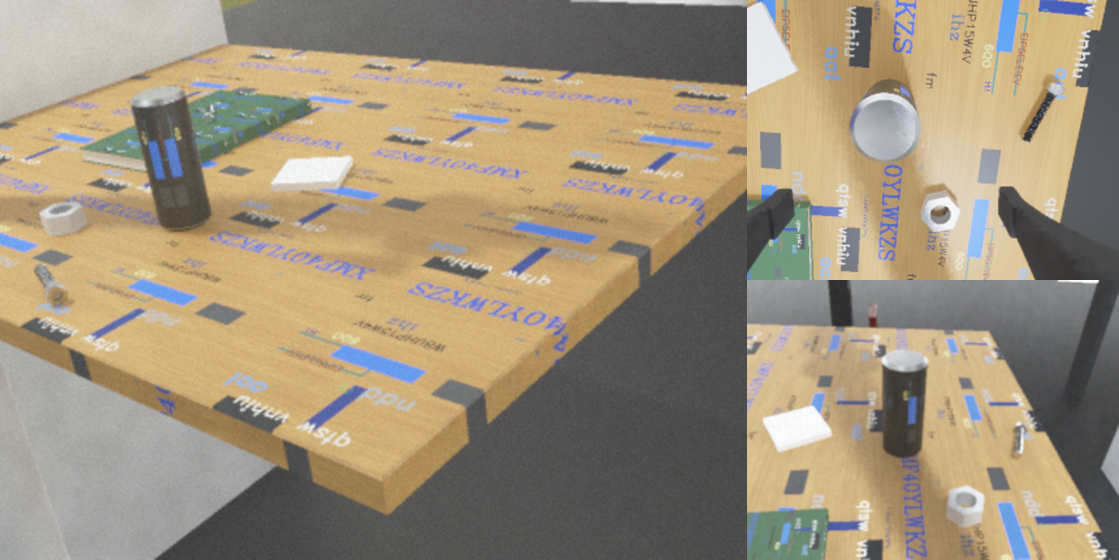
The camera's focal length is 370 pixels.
**Question:** depth of the nut at (944, 219)
Spell it out.
**Answer:** forty-three centimetres

**Question:** depth from camera for the bolt at (1044, 108)
Spell it out.
**Answer:** forty centimetres

**Question:** which is nearer, the tile at (747, 50) or the can at (885, 123)
**Answer:** the can

